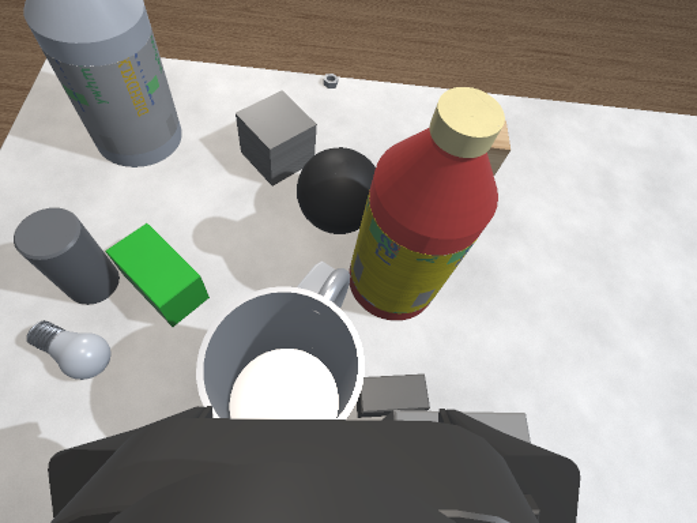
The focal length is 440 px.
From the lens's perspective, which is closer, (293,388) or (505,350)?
(293,388)

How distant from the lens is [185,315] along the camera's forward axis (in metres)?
0.306

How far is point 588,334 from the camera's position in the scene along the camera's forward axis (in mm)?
338

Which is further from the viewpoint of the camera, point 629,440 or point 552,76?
point 552,76

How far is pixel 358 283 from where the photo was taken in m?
0.309

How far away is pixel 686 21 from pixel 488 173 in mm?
2410

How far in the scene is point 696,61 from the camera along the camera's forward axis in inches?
69.85

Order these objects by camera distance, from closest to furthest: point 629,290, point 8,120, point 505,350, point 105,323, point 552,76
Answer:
point 105,323 → point 505,350 → point 629,290 → point 8,120 → point 552,76

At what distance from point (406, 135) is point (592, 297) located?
21.3cm

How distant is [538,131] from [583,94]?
1419 mm

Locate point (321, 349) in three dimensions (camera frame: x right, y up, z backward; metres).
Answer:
(-0.017, -0.055, -0.278)

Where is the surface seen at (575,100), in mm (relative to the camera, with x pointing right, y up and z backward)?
(812, 578, -1578)

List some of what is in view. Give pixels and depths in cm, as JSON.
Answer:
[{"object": "ball", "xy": [335, 189], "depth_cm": 30.2}, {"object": "mug", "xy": [283, 356], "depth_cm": 29.9}, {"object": "cylinder", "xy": [67, 255], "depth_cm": 25.2}, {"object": "bottle", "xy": [426, 207], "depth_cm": 21.4}, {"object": "plug", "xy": [316, 277], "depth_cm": 32.5}, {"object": "bulb", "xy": [71, 349], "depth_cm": 26.2}]

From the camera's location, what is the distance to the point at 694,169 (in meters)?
0.437

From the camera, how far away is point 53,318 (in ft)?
0.976

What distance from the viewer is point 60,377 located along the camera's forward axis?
11.05 inches

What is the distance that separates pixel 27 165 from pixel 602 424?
0.474 meters

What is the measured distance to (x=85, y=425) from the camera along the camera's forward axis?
0.270 metres
